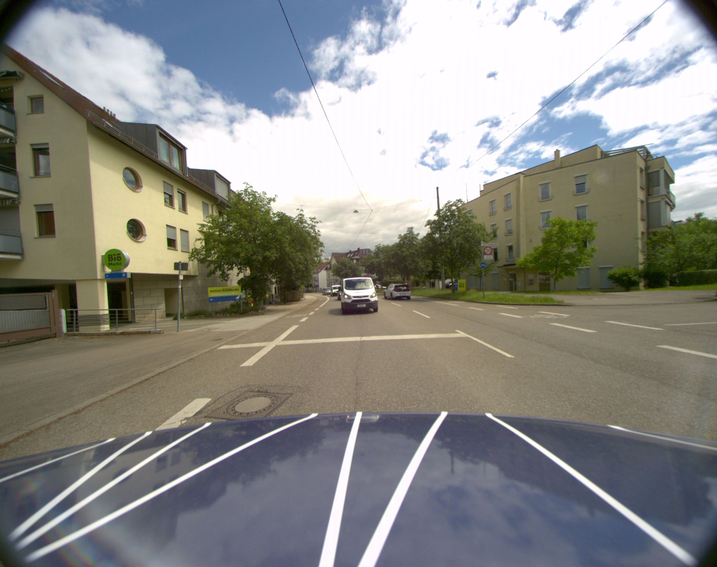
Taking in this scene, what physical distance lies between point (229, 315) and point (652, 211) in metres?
38.5

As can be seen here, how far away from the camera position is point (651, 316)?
938 cm

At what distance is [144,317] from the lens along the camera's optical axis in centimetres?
1557

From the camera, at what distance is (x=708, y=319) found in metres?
8.26

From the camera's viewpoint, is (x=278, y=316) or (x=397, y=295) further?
(x=397, y=295)

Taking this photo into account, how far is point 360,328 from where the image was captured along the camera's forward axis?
9.59 meters

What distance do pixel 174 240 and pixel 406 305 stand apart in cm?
1626

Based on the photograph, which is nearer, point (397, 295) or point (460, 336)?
point (460, 336)

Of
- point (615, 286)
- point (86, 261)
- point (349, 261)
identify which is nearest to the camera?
point (86, 261)

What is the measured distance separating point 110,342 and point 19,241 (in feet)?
25.2

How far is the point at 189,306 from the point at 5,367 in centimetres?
1213

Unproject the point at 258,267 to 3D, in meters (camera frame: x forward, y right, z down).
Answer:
(15.83, -6.38, -1.17)

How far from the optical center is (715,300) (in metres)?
11.3

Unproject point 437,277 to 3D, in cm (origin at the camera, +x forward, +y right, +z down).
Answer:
(4105, 1262, -138)

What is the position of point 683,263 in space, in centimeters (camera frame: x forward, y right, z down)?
(2082, 2679, -187)

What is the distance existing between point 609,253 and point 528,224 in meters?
7.12

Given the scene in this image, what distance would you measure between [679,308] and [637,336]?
23.7 feet

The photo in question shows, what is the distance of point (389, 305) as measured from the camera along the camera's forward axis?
61.3 feet

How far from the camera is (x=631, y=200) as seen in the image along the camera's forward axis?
72.5 feet

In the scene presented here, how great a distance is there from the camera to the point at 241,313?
1759 centimetres

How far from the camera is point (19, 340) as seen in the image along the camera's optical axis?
26.6 ft

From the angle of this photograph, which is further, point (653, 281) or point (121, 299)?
point (653, 281)

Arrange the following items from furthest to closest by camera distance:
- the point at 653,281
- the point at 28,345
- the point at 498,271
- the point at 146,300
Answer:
the point at 498,271 → the point at 653,281 → the point at 146,300 → the point at 28,345
